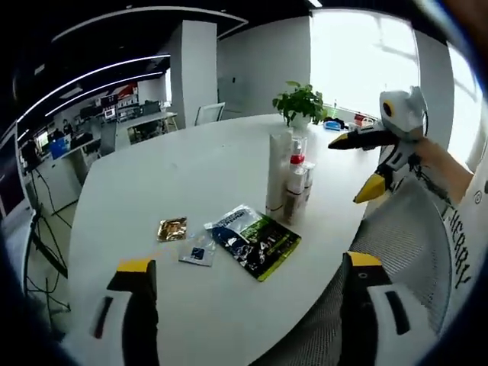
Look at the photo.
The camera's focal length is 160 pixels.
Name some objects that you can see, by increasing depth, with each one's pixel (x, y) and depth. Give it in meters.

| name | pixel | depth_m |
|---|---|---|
| small silver packet | [200, 249] | 0.265 |
| clear plastic bottle | [299, 143] | 0.284 |
| small silver packet | [174, 229] | 0.302 |
| green potted plant | [300, 106] | 0.920 |
| blue object | [329, 125] | 1.150 |
| white chair | [212, 113] | 1.349 |

